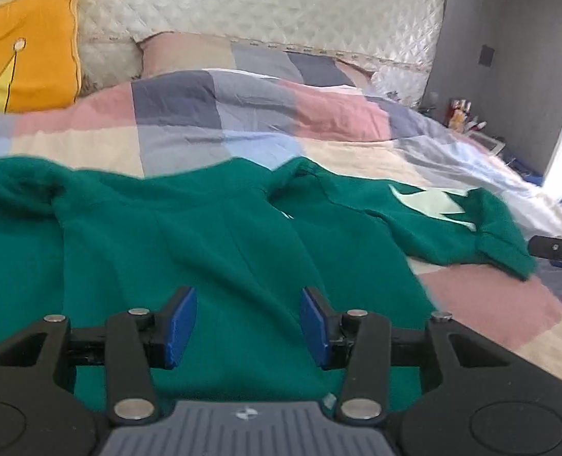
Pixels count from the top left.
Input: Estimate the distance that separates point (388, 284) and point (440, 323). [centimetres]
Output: The straight-line distance between point (388, 284) and point (440, 323) is 31.6 centimetres.
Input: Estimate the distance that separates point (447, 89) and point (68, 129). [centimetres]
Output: The straight-line distance between point (447, 89) and point (68, 129) is 132.6 centimetres.
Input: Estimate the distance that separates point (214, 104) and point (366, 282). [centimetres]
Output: The straight-line distance between point (214, 104) and point (366, 282) is 49.0 centimetres.
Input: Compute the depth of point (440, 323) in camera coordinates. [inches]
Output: Measured from the camera, point (440, 323) is 3.9 inches away.
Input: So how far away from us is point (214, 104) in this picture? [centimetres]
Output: Point (214, 104) appears at a camera distance of 72.1 centimetres.
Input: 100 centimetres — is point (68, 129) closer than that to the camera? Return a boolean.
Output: true
